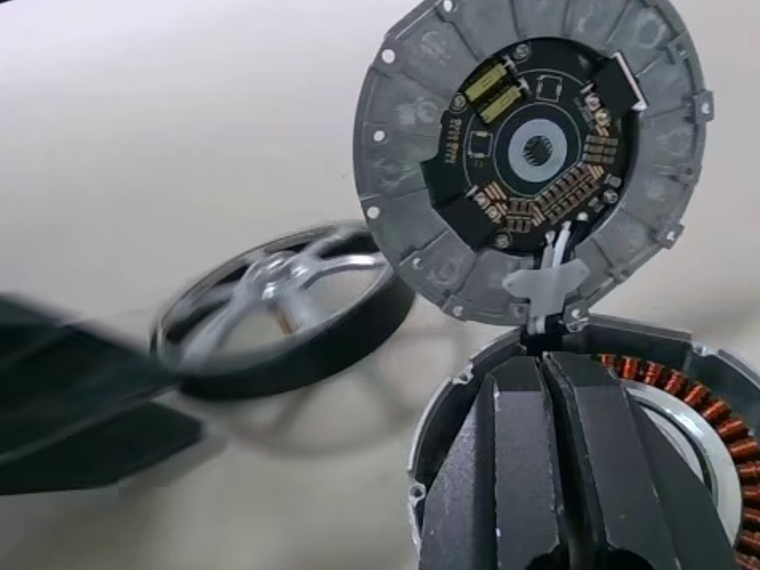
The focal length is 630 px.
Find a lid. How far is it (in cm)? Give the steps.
Location: (534, 112)
Endpoints: (390, 262), (674, 9)
Apparent size = sqrt((674 - 390)**2 + (262 - 9)**2) = 380 px
Actual size ~ 9.2 cm
Distance from the camera = focal length * actual size / apparent size = 630 * 9.2 / 380 = 15.3 cm
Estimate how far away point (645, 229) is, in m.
0.174
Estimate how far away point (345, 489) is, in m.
0.183
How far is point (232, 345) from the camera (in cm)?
21.5
